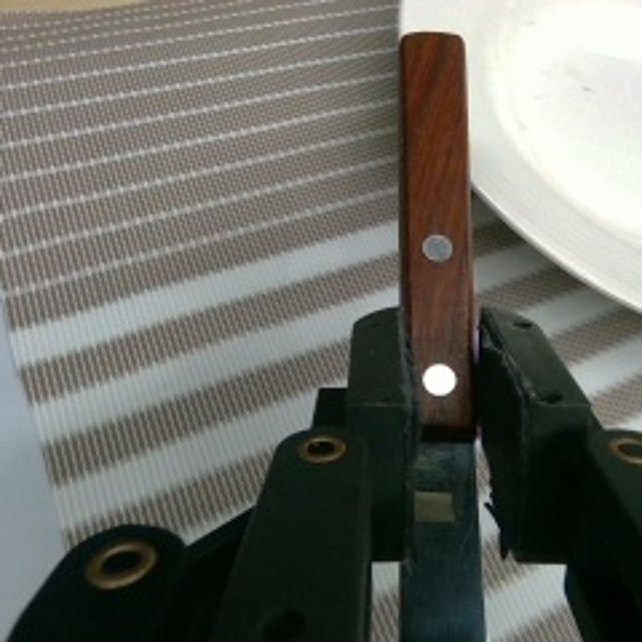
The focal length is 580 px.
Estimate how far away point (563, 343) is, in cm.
18.7
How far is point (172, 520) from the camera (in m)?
0.145
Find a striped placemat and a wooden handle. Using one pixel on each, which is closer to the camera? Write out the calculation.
Striped placemat: pixel (180, 124), depth: about 19.6 cm
Wooden handle: pixel (434, 250), depth: about 9.5 cm
Comparison: 9.5 < 19.6
Closer: wooden handle
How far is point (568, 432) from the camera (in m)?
0.073
